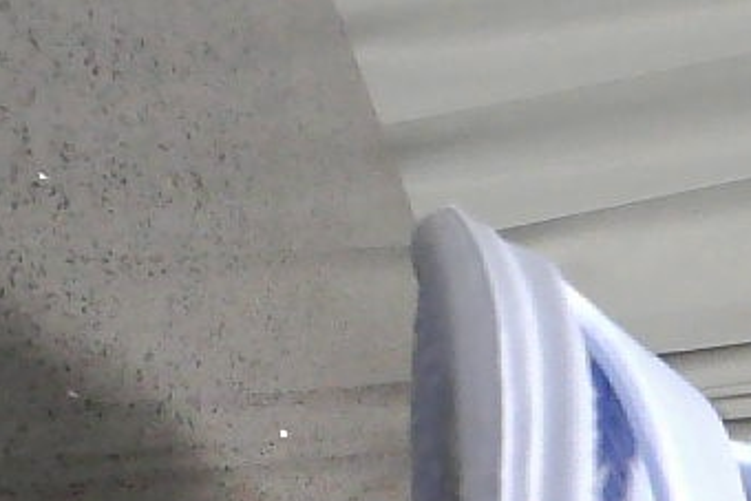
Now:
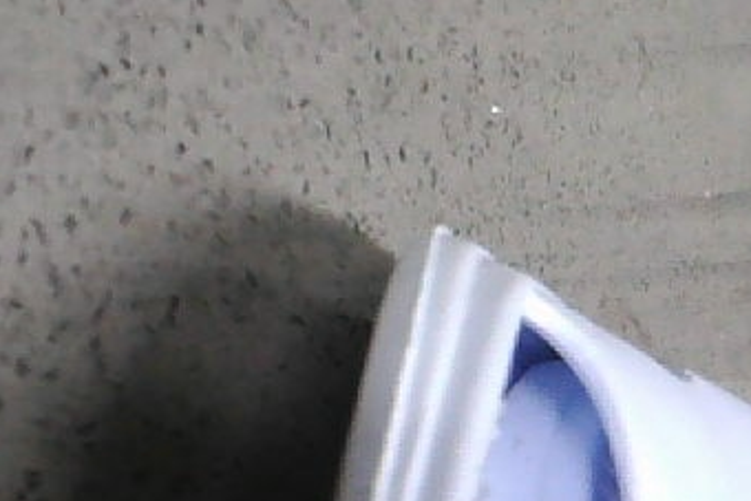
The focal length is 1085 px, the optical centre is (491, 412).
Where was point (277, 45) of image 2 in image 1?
out of view
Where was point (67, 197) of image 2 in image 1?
out of view
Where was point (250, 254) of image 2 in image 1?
out of view
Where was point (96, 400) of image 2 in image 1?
out of view
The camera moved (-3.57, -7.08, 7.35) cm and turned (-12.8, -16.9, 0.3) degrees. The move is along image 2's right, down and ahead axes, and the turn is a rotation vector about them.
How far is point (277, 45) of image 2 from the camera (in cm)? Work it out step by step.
In image 1: out of view, so can't triangulate
Estimated depth ≈ 17.0 cm
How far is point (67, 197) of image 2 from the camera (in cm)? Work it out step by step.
In image 1: out of view, so can't triangulate
Estimated depth ≈ 13.2 cm
